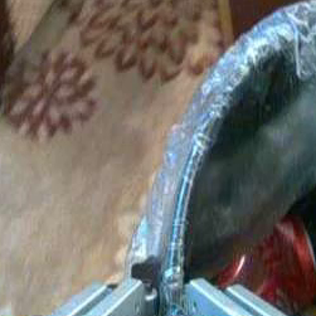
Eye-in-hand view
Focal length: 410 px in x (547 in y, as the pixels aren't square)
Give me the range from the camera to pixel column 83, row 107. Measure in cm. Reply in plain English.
It's 87 cm away.
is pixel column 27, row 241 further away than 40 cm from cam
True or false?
true
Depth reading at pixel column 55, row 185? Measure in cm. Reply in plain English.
76 cm, roughly.
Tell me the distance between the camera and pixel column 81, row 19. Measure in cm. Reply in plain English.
Looks like 98 cm.
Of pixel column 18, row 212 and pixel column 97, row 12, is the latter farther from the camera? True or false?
true
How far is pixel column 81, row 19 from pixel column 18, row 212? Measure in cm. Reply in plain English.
About 42 cm.
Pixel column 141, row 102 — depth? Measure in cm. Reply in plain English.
It's about 89 cm away.
